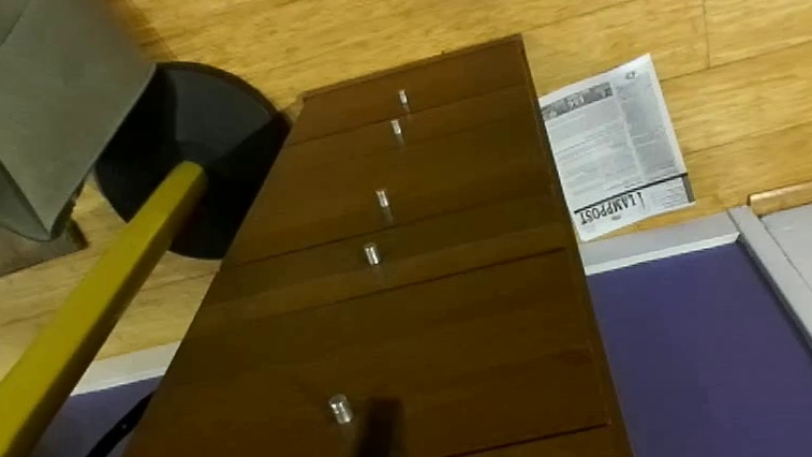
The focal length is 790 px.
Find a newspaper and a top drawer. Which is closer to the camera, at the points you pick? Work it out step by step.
Newspaper: at (613, 138), depth ≈ 128.8 cm
Top drawer: at (470, 72), depth ≈ 109.4 cm
Compare the depths: 109.4 < 128.8
Closer to the camera: top drawer
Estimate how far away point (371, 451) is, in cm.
13.6
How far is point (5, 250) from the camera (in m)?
1.351
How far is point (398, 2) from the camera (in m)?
1.157
